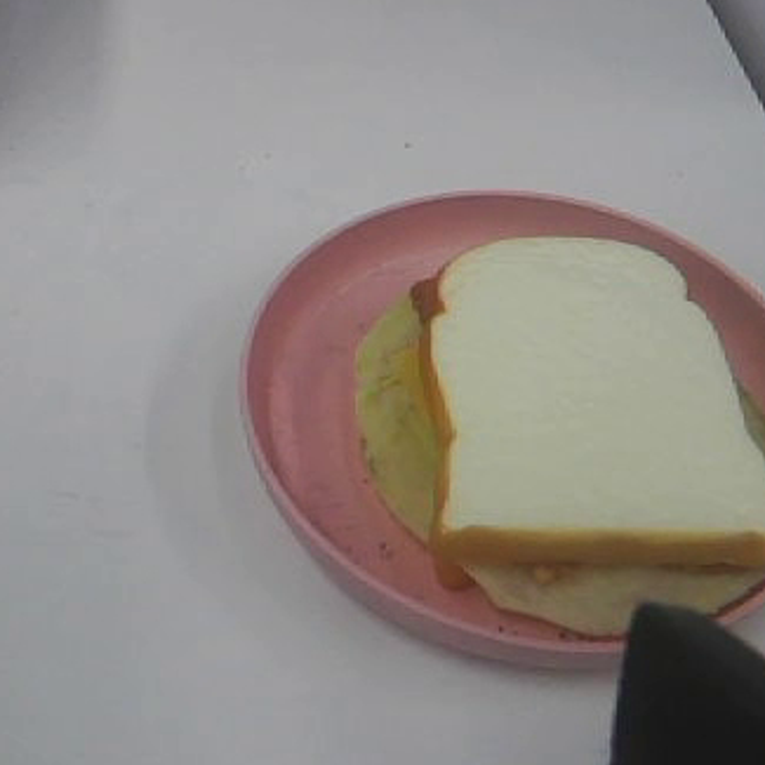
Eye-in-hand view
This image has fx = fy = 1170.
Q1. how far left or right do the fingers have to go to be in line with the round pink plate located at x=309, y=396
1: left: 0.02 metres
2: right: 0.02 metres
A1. 2

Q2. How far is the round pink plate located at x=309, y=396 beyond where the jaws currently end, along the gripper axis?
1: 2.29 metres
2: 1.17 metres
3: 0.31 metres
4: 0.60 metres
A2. 3

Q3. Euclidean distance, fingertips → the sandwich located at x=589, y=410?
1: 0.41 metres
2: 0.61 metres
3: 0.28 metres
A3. 3

